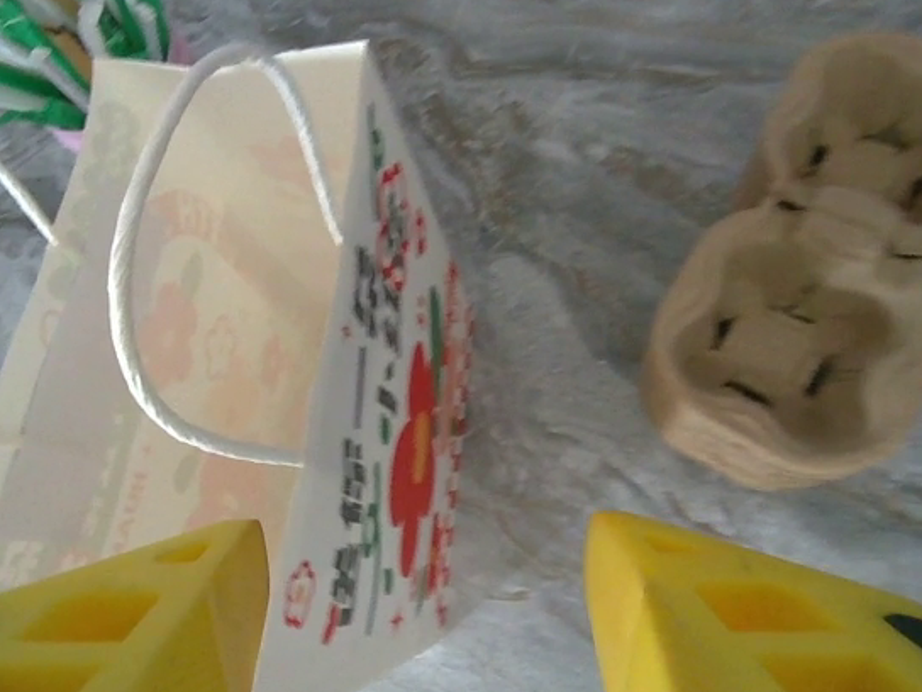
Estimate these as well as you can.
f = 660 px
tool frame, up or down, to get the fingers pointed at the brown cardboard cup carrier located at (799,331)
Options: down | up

down

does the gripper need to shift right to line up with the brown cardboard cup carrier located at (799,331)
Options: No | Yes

Yes

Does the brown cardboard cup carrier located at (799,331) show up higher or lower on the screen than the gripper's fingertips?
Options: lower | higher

higher

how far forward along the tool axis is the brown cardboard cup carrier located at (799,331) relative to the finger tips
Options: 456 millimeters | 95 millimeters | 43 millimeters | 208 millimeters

208 millimeters

